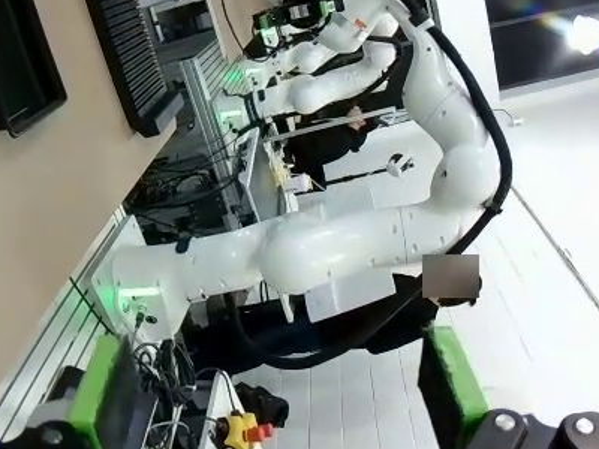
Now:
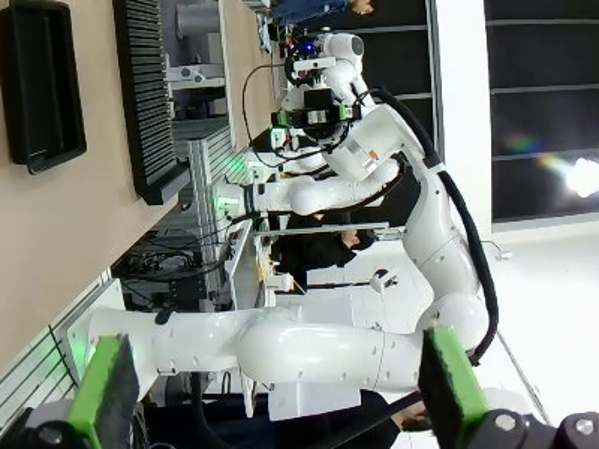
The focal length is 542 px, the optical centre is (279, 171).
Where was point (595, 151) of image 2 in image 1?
[592, 7]
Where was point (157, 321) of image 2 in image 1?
[179, 250]
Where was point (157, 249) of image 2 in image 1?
[170, 174]
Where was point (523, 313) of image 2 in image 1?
[541, 176]
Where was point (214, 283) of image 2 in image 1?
[233, 197]
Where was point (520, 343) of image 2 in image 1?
[544, 211]
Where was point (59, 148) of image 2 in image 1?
[40, 104]
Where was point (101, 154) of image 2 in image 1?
[85, 99]
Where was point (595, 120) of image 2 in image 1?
out of view
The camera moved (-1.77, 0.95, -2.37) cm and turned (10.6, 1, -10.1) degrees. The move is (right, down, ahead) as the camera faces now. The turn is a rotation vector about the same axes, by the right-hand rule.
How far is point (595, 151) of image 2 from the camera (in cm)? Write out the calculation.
In image 1: (592, 7)
Lens distortion: too large to triangulate
Depth ≈ 511.4 cm
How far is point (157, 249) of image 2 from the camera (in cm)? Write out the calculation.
In image 1: (170, 174)
Lens distortion: small
Corrected for the turn = (170, 174) rotated by (-10.6, -1, 10.1) degrees = (151, 255)
Shift in x = 151 - 157 = -6 px, too small to triangulate
Depth ≈ 240.0 cm
